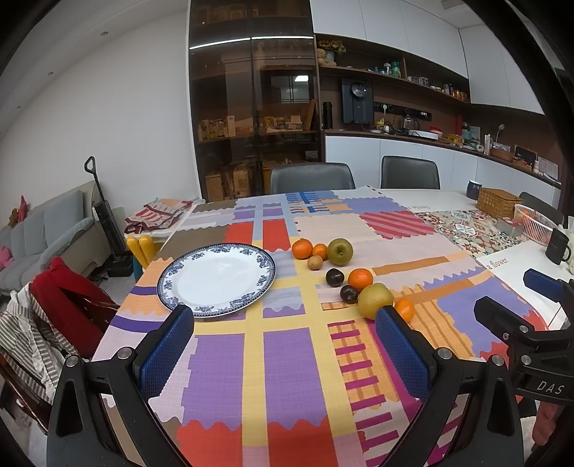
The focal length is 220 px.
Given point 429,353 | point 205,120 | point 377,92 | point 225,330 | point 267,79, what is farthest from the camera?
point 377,92

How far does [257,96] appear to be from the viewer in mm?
1193

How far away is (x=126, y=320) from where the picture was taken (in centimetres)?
28.1

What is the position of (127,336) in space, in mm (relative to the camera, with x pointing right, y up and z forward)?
(-241, -141, 254)

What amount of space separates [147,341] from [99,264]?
7.386 ft

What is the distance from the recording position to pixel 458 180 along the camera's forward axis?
4.630 ft

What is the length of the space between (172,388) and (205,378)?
4.5 centimetres

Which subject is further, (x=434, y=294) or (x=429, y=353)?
(x=434, y=294)

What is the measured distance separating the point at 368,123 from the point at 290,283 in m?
1.681

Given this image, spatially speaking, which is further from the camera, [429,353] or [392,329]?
[392,329]

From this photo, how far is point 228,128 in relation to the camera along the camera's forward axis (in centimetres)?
130.5

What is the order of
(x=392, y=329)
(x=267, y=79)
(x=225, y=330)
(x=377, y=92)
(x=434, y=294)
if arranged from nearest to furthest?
(x=392, y=329), (x=225, y=330), (x=434, y=294), (x=267, y=79), (x=377, y=92)

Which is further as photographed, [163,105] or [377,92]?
[377,92]

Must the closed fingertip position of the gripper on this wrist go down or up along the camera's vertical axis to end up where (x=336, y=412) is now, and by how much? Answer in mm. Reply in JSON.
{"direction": "down", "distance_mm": 135}

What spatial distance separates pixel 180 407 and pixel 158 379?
18.1cm

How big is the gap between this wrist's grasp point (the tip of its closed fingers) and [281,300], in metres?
0.207

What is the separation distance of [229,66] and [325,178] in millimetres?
1050

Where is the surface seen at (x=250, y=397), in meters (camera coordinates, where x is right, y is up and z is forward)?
(-0.036, -0.163, 0.193)

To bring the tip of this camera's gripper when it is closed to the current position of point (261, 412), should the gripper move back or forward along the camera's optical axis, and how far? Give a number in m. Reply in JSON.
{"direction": "forward", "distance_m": 0.046}

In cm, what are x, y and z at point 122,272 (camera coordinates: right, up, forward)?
(-148.7, -25.8, 161.5)

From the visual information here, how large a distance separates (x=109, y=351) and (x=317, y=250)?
40.3 cm

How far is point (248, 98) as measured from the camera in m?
1.196

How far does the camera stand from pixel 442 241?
0.451 meters

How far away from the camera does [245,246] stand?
0.460 m

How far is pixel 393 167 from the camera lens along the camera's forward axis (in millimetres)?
1015

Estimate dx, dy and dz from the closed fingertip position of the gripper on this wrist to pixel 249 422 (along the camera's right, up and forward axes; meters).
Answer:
(-0.035, -0.143, 0.036)

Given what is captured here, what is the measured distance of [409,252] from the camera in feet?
1.382
